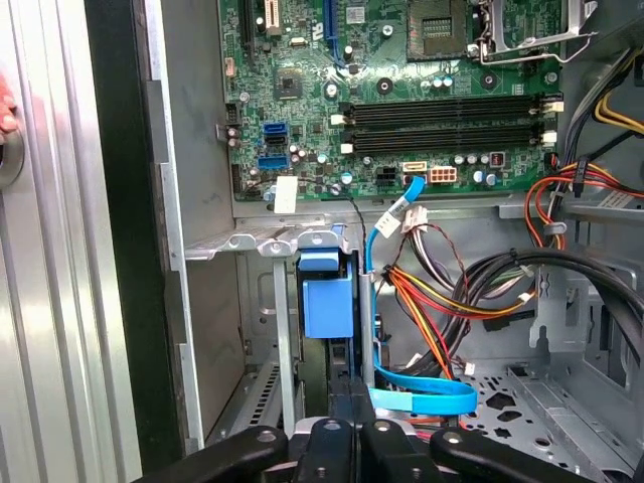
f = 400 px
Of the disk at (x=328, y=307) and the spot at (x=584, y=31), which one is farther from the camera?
The spot at (x=584, y=31).

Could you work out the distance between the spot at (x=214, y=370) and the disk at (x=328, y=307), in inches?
4.8 inches.

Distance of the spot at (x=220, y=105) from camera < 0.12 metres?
No.

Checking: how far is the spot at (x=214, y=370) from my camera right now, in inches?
10.1 inches.

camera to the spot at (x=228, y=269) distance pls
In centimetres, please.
30.8 centimetres.

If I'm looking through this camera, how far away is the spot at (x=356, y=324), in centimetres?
18.3 centimetres.

